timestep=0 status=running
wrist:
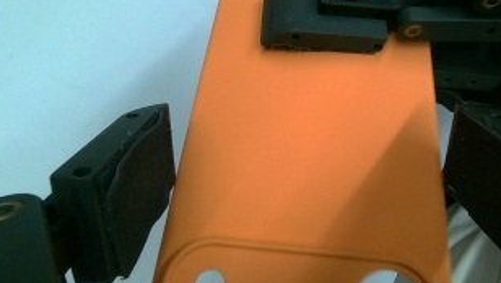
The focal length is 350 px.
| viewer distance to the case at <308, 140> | 10 centimeters. |
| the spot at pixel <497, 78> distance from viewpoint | 12 centimeters. |
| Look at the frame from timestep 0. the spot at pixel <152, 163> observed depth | 9 centimeters. |
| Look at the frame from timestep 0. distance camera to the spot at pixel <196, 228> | 9 centimeters. |
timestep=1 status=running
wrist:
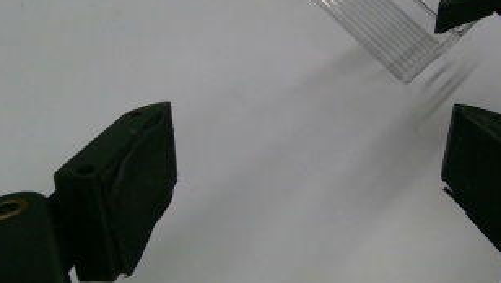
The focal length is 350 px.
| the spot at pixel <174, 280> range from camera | 21 centimeters. |
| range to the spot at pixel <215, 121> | 27 centimeters. |
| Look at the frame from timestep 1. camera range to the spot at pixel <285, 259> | 23 centimeters. |
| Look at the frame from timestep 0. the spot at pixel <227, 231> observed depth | 9 centimeters. |
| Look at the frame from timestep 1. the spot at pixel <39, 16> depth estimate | 27 centimeters. |
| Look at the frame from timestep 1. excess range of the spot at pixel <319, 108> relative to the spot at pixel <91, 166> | 22 centimeters. |
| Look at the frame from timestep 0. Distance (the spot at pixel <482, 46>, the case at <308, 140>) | 8 centimeters. |
